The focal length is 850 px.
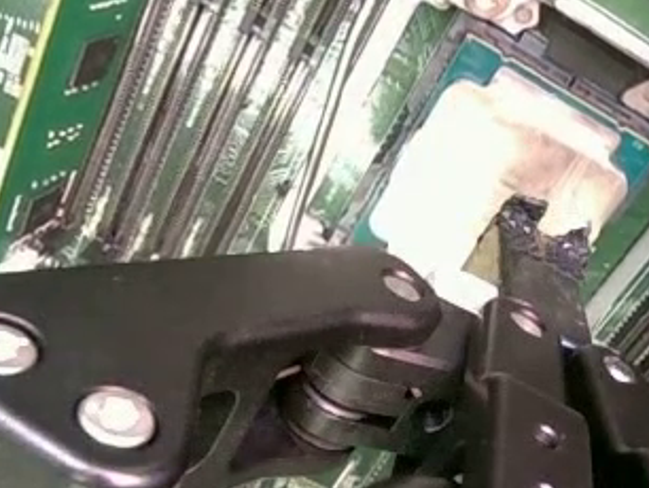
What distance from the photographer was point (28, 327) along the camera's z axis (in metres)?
0.08

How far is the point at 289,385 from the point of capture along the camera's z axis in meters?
0.11

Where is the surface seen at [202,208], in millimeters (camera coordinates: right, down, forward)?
(-26, -7, 189)

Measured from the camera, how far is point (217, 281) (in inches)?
3.81

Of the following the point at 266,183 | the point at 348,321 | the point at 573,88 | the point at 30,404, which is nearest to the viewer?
the point at 30,404

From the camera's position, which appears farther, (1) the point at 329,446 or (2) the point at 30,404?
(1) the point at 329,446

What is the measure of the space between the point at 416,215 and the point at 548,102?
0.115 ft

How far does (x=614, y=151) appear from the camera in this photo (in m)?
0.16

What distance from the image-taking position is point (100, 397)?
73 millimetres

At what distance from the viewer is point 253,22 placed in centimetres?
16.8

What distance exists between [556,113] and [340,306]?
0.08m

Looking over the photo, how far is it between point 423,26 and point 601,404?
8.5 cm

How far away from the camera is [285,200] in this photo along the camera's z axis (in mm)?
186

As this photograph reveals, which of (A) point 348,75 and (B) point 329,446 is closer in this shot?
(B) point 329,446

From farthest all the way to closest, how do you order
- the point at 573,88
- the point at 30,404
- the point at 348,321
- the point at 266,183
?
the point at 266,183 → the point at 573,88 → the point at 348,321 → the point at 30,404

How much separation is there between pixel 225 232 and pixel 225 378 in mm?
101

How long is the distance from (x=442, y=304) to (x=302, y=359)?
0.088 feet

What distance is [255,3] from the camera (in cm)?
16.6

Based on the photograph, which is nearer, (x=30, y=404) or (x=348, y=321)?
(x=30, y=404)

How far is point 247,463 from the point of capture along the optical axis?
0.10 metres

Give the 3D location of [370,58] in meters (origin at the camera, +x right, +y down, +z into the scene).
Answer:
(0.009, -0.036, 0.168)

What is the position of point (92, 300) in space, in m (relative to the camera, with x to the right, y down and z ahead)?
(-0.022, 0.006, 0.085)
